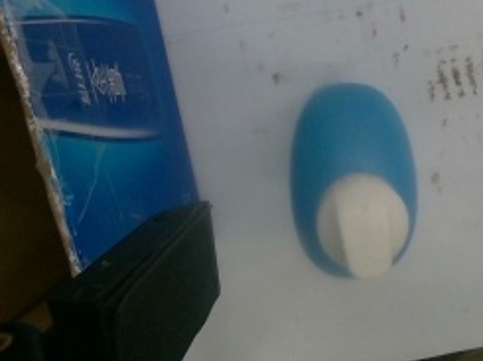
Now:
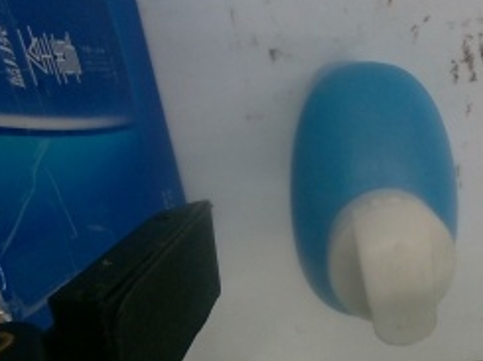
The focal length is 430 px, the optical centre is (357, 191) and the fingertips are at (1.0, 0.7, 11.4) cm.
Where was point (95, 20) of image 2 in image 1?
[134, 53]
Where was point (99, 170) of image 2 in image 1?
[137, 171]
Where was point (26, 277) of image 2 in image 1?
[92, 244]
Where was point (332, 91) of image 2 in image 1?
[326, 108]
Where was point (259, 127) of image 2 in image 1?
[264, 139]
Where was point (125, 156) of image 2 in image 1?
[155, 161]
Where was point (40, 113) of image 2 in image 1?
[99, 124]
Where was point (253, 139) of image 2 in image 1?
[259, 149]
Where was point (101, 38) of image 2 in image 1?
[138, 66]
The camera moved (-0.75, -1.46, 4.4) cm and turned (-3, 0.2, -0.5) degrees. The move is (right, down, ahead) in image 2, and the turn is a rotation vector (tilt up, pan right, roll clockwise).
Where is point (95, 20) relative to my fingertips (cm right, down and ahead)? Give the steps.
Match in image 1: (134, 53)
Lens distortion: small
Without the rotation = (134, 53) rotated by (3, -0.2, 0.5) degrees = (129, 25)
Parallax in x = 129 - 95 = 34 px
Pixels from centre = 129 - 357 = -228 px
Depth = (focal length * move right - pixels from centre * move ahead) / parallax = (430 * (-0.75) - (-228) * 4.4) / 34 = (-322.5 - (-1003.2)) / 34 = 680.7 / 34 = 20.0 cm
Right of the camera ≈ -12.4 cm
Down from the camera ≈ -8.0 cm
From the fingertips = (right, down, depth) - fingertips = (-12.4, -8.0, 20.0) - (1.0, 0.7, 11.4) = (-13.4, -8.7, 8.6) cm
Between the fingers? no
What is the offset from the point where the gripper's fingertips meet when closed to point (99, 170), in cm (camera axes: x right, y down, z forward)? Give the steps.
Match in image 1: (137, 171)
Lens distortion: small
Without the rotation = (137, 171) rotated by (3, -0.2, 0.5) degrees = (135, 146)
Parallax in x = 135 - 99 = 36 px
Pixels from centre = 135 - 357 = -222 px
Depth = (focal length * move right - pixels from centre * move ahead) / parallax = (430 * (-0.75) - (-222) * 4.4) / 36 = (-322.5 - (-976.8)) / 36 = 654.3 / 36 = 18.2 cm
Right of the camera = (x - centre x) * depth / focal length = (99 - 357) * 18.2 / 430 = -10.9 cm
Down from the camera = (y - centre y) * depth / focal length = (170 - 191) * 18.2 / 430 = -0.9 cm
From the fingertips = (right, down, depth) - fingertips = (-10.9, -0.9, 18.2) - (1.0, 0.7, 11.4) = (-11.9, -1.6, 6.8) cm
Between the fingers? no
